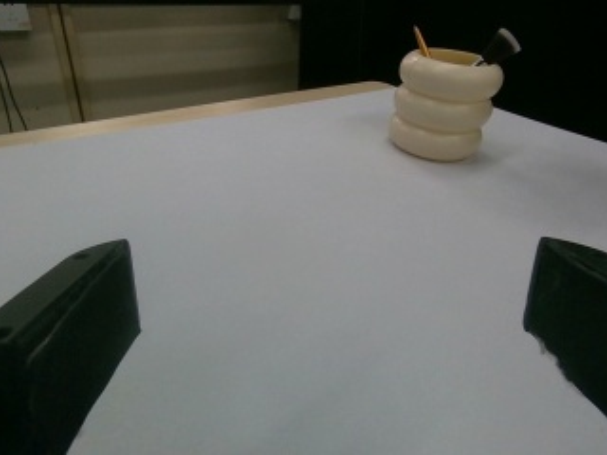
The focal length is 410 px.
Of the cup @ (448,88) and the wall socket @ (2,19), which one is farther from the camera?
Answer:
The wall socket
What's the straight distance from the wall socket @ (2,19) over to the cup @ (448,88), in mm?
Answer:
1329 mm
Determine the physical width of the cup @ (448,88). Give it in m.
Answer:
0.098 m
